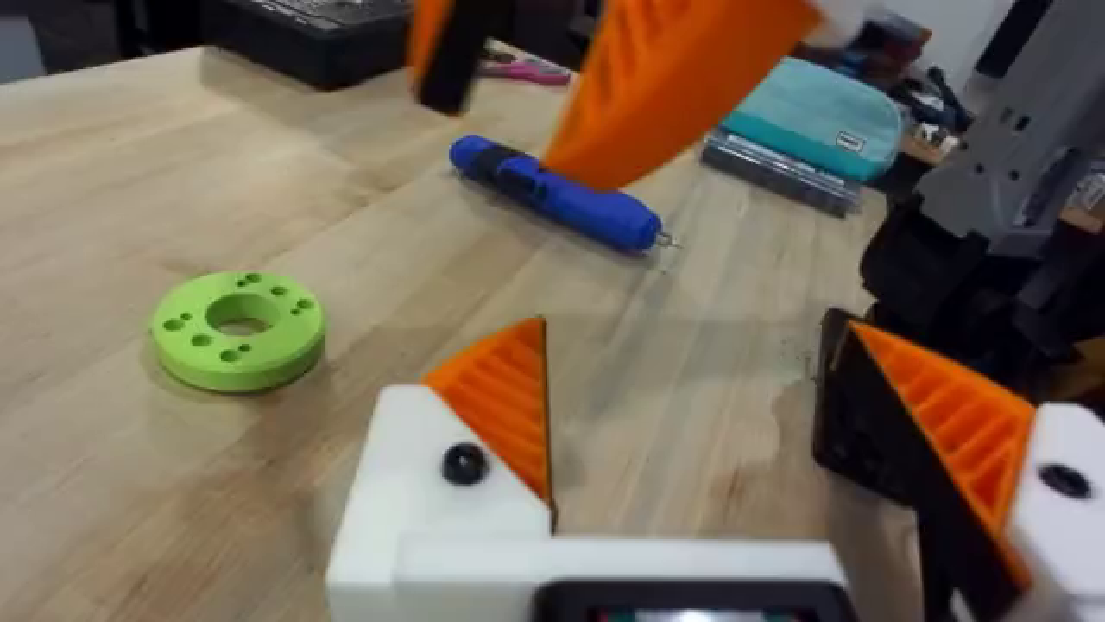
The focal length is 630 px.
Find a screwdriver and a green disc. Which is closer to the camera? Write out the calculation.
Screwdriver: at (608, 216), depth ≈ 53.9 cm
Green disc: at (235, 327), depth ≈ 37.4 cm
Comparison: 37.4 < 53.9
Answer: green disc
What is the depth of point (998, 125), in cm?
36.8
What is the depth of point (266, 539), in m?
0.28
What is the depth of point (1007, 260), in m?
0.40
